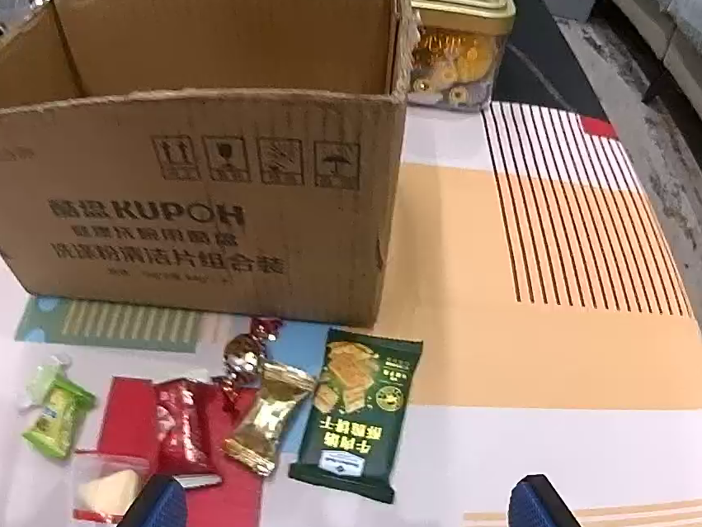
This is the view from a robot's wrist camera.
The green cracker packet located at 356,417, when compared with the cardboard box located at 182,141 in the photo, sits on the right.
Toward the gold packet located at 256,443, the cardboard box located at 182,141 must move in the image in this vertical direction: down.
